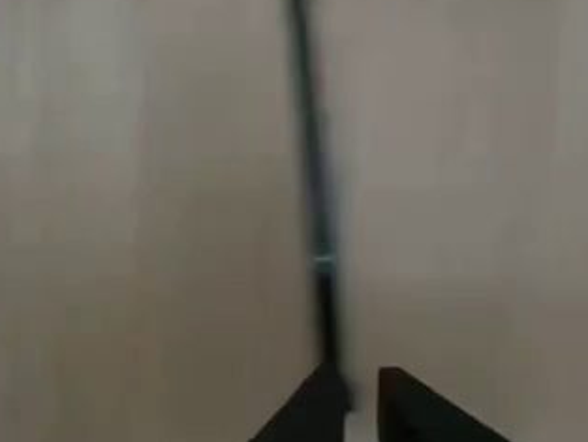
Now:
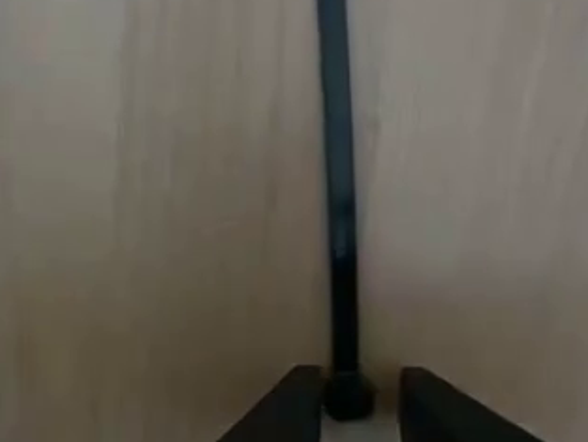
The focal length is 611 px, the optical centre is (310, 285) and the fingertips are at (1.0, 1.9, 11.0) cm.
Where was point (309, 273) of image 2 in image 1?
[298, 290]
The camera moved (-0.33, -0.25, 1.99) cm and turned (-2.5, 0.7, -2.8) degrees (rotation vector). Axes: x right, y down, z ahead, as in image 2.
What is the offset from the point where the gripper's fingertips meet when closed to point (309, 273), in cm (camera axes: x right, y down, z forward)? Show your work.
In image 1: (298, 290)
Lens distortion: small
With the camera's turn undone = (298, 290) rotated by (2.5, -0.7, 2.8) degrees = (291, 263)
Disparity in x = 291 - 309 = -18 px
Pixels from centre = 291 - 310 = -19 px
Depth = (focal length * move right - pixels from centre * move ahead) / disparity = (611 * (-0.33) - (-19) * 1.99) / (-18) = (-201.63 - (-37.81)) / (-18) = -163.82 / (-18) = 9.1 cm
Right of the camera = (x - centre x) * depth / focal length = (309 - 310) * 9.1 / 611 = 0.0 cm
Down from the camera = (y - centre y) * depth / focal length = (273 - 285) * 9.1 / 611 = -0.2 cm
Offset = (right, down, depth) - fingertips = (0.0, -0.2, 9.1) - (1.0, 1.9, 11.0) = (-1.0, -2.1, -1.9) cm
Between the fingers? no
